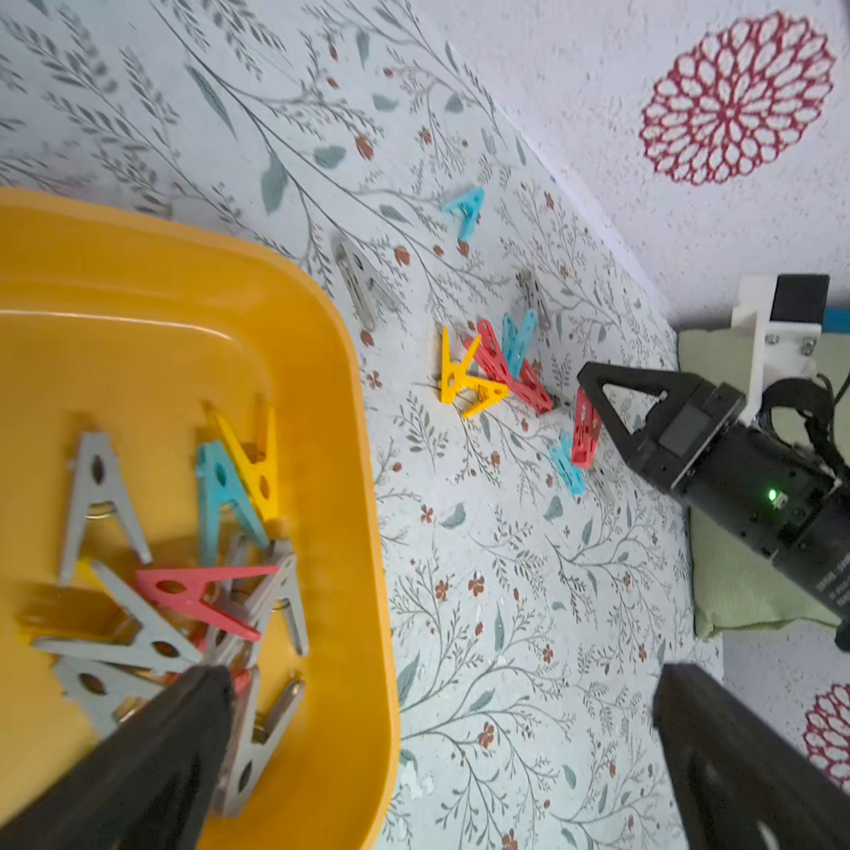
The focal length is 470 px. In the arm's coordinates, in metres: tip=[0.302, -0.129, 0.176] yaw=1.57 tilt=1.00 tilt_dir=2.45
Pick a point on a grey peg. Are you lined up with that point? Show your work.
Grey peg: at (99, 485)
Going straight down, the gripper lands at: (202, 614)
Offset right in the image ≈ -0.040 m
Offset up in the image ≈ 0.048 m
Image right, in the arm's axes = (cos(yaw), sin(yaw)) = (cos(1.57), sin(1.57)) = (0.001, 1.000)
Image up, in the arm's axes = (-sin(yaw), cos(yaw)) = (-1.000, 0.001)
Move = offset right × image right + offset up × image up = -0.040 × (0.001, 1.000) + 0.048 × (-1.000, 0.001) = (-0.048, -0.040) m
New position = tip + move = (0.302, -0.129) + (-0.048, -0.040) = (0.254, -0.169) m
Length of the move = √((-0.048)² + (-0.040)²) = 0.062 m
Lined up (within 0.02 m)? 0.062 ≥ 0.02, so no
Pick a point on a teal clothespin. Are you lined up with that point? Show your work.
Teal clothespin: at (222, 491)
Going straight down, the gripper lands at: (202, 614)
Offset right in the image ≈ 0.007 m
Offset up in the image ≈ 0.049 m
Image right, in the arm's axes = (cos(yaw), sin(yaw)) = (cos(1.57), sin(1.57)) = (0.001, 1.000)
Image up, in the arm's axes = (-sin(yaw), cos(yaw)) = (-1.000, 0.001)
Move = offset right × image right + offset up × image up = 0.007 × (0.001, 1.000) + 0.049 × (-1.000, 0.001) = (-0.049, 0.007) m
New position = tip + move = (0.302, -0.129) + (-0.049, 0.007) = (0.253, -0.122) m
Length of the move = √((-0.049)² + 0.007²) = 0.049 m
Lined up (within 0.02 m)? 0.049 ≥ 0.02, so no
